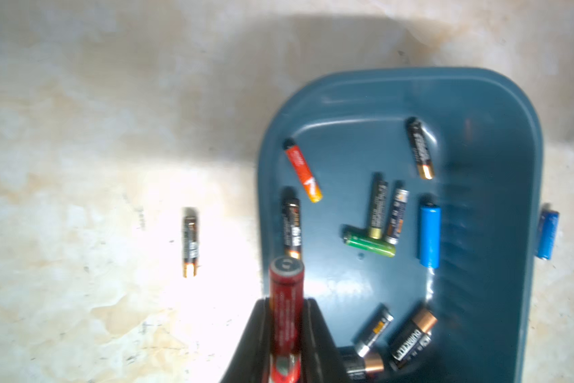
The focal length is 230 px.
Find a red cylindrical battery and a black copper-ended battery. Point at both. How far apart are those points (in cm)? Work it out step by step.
Red cylindrical battery: at (287, 268), depth ≈ 8.0 cm
Black copper-ended battery: at (415, 131), depth ≈ 17.8 cm
Gap across the image ≈ 11.8 cm
Depth gap = 17.8 − 8.0 = 9.8 cm
Straight-line distance = √(gap across the image² + depth gap²) = √(11.8² + 9.8²) = 15.3 cm
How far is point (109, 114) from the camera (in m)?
0.158
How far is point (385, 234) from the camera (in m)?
0.189
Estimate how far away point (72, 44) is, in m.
0.150
